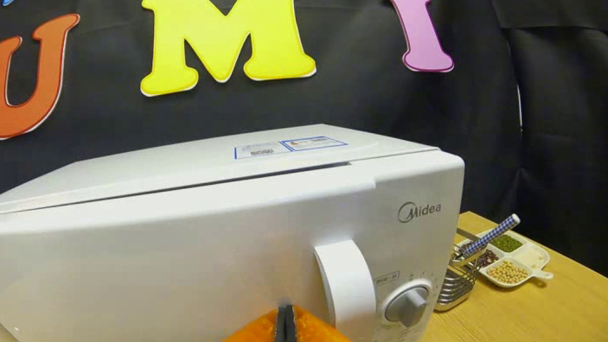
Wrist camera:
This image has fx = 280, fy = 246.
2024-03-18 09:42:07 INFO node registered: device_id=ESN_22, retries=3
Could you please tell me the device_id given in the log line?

ESN_22

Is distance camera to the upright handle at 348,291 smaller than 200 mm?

Yes

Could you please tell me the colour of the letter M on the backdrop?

Yellow

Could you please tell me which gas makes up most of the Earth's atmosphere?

Nitrogen

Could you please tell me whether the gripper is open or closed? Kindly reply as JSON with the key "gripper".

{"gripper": "closed"}

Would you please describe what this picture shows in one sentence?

A white Midea microwave sits on a wooden table in front of a black backdrop with colourful letters, with a divided dish and a utensil to its right.

